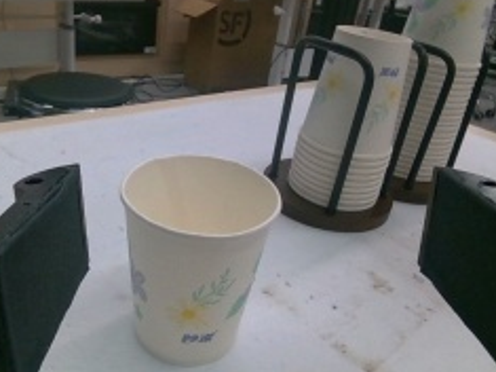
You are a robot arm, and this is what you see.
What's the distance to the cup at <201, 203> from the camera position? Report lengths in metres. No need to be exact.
0.23 m
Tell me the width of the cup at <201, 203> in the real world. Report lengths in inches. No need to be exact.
2 in
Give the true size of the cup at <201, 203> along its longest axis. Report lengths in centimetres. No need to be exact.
10 cm
